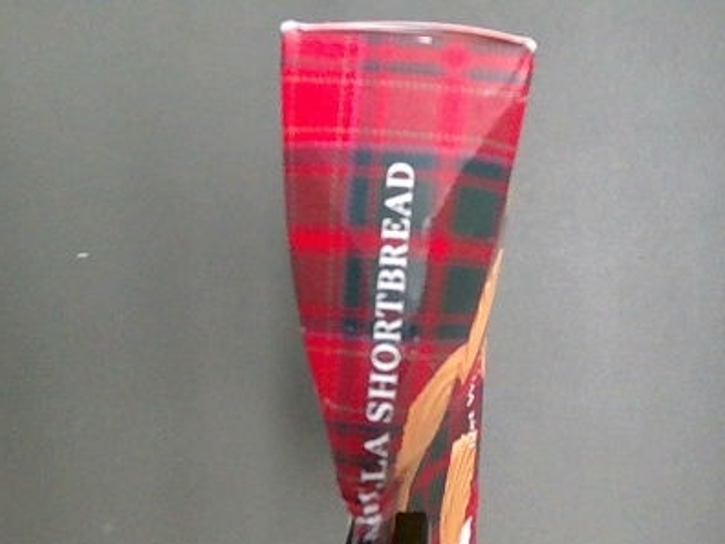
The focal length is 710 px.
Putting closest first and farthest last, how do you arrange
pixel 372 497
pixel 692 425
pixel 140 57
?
pixel 372 497 → pixel 692 425 → pixel 140 57

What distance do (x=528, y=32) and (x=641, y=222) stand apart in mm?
154

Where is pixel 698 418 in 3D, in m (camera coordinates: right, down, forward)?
(0.241, 0.105, 0.481)

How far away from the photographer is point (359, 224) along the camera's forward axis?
11.5 centimetres

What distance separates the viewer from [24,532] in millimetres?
557

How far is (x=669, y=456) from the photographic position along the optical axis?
48.5 centimetres

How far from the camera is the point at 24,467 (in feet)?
1.822

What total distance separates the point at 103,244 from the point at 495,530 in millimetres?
355

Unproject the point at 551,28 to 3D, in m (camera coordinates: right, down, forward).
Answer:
(0.132, -0.168, 0.490)

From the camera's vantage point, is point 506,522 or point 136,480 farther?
point 136,480

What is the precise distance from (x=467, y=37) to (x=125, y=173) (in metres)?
0.464

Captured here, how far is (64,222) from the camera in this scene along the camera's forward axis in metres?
0.545

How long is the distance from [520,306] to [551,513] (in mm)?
154

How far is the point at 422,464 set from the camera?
13.6 centimetres

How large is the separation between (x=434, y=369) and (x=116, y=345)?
468 millimetres

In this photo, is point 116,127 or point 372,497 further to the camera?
point 116,127

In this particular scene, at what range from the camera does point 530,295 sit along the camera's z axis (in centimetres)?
49.7

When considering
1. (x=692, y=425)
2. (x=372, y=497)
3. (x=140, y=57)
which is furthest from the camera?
(x=140, y=57)

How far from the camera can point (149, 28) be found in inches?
20.92

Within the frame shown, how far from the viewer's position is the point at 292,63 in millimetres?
118

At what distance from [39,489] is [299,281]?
0.521 metres

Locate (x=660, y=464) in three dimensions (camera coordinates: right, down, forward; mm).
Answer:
(215, 139, 486)

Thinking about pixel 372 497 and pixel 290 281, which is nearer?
pixel 372 497
